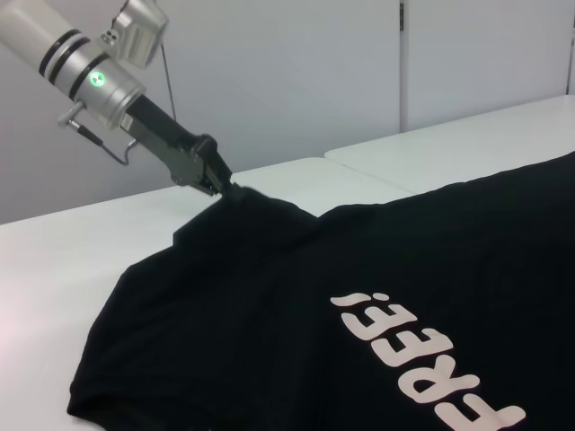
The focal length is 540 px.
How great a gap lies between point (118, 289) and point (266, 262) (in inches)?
5.33

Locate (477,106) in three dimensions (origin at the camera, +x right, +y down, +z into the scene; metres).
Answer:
(0.353, -0.212, 1.050)

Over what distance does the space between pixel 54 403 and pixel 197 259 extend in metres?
0.186

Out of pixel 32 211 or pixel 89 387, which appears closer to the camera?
pixel 89 387

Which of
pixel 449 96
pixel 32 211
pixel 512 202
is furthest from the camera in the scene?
pixel 449 96

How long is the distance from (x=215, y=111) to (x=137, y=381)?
56.8 cm

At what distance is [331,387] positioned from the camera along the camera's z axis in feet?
1.150

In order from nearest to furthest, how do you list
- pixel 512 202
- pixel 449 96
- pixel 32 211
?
pixel 512 202 → pixel 32 211 → pixel 449 96

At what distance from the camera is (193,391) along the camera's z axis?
360 mm

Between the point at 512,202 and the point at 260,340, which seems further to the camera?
the point at 512,202

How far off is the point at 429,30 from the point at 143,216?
594mm

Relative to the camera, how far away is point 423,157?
32.76 inches

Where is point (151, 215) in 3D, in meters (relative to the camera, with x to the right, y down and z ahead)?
(-0.181, -0.003, 0.697)

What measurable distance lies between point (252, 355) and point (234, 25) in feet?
1.937

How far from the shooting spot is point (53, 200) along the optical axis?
833 millimetres

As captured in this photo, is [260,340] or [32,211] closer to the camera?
[260,340]

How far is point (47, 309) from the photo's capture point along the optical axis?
49.0 centimetres

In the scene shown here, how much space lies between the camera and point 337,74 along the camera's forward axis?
3.015 feet

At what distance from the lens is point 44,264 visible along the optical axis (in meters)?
0.582

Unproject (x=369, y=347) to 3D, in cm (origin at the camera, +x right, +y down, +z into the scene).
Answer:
(5.4, 9.3, 38.7)

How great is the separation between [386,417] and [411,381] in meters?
0.037

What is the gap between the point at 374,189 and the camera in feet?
2.347

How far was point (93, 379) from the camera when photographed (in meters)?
0.377
